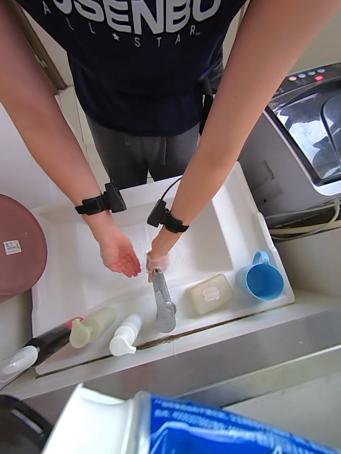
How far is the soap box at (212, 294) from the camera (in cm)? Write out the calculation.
Opposite edges: (191, 303), (230, 285)
Physical span ≈ 12.5 cm
Apparent span = sqrt((230 - 191)^2 + (303 - 285)^2) = 43 px
Focal length ≈ 170 px
Distance from the camera = focal length * physical span / apparent span = 170 * 12.5 / 43 = 49.4 cm
